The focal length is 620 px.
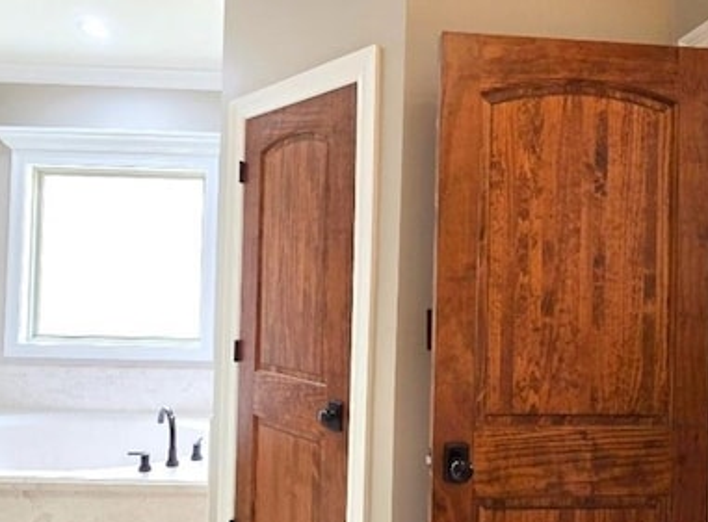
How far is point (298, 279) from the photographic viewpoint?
2.11 m

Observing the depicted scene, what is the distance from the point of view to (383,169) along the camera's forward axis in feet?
6.10

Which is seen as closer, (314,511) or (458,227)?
(458,227)

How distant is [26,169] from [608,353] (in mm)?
3450

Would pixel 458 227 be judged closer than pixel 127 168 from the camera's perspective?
Yes

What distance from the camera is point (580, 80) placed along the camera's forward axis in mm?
1647

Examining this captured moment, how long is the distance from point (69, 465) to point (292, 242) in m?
2.30

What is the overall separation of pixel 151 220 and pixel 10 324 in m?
1.04

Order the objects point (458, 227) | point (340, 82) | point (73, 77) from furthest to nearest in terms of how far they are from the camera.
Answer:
point (73, 77)
point (340, 82)
point (458, 227)

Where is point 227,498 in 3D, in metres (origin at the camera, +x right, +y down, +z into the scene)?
(-0.48, 0.91, 2.33)

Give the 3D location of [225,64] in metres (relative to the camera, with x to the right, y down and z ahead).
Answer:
(-0.51, -0.78, 2.47)

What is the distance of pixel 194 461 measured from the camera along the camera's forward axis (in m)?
2.87

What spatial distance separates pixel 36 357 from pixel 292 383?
2.32 m

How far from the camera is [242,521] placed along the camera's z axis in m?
2.29

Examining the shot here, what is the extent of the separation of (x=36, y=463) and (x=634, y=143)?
3442 millimetres

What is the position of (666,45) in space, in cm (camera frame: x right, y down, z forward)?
(88, -61, 178)

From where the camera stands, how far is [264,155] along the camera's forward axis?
2255mm

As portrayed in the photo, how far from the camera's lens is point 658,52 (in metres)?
1.66

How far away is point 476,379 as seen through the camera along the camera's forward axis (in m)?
1.61

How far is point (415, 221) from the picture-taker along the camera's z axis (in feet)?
5.96

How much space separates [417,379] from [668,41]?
123 cm

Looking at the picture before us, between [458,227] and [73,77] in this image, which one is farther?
[73,77]

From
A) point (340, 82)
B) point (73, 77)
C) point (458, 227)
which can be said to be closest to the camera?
point (458, 227)
